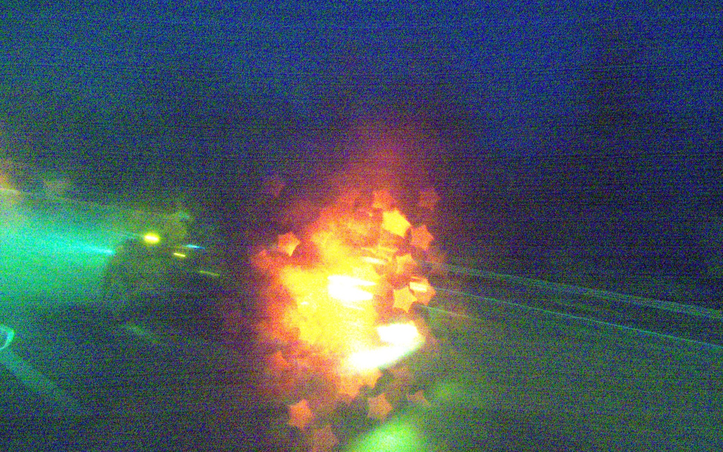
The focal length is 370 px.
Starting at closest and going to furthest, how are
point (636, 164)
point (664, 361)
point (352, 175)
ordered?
point (636, 164) < point (664, 361) < point (352, 175)

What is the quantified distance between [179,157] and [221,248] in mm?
52915

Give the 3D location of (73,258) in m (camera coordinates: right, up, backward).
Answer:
(-6.97, -0.52, -8.94)

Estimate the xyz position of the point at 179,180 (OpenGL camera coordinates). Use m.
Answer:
(-24.65, 7.17, -49.98)

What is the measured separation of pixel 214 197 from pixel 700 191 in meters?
49.9

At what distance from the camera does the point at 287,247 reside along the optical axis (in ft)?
11.3

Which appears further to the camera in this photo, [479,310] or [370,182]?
[370,182]

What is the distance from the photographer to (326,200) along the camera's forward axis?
45710mm

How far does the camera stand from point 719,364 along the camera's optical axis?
24.4ft

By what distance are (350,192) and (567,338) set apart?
40.7m

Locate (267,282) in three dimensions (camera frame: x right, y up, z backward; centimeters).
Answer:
(-86, -40, -334)

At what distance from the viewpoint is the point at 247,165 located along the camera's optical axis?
43.9 meters

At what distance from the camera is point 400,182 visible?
1245 inches

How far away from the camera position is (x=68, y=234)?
1452cm

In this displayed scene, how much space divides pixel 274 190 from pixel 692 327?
4451cm

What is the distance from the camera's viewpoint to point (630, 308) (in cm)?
1379

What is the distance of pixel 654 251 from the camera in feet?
98.4

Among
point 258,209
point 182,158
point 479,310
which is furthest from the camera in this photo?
point 182,158

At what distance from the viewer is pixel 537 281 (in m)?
15.6

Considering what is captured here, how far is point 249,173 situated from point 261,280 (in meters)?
42.2

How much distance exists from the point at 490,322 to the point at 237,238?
670 centimetres

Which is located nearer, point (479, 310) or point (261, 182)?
point (479, 310)

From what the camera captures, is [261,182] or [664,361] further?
[261,182]
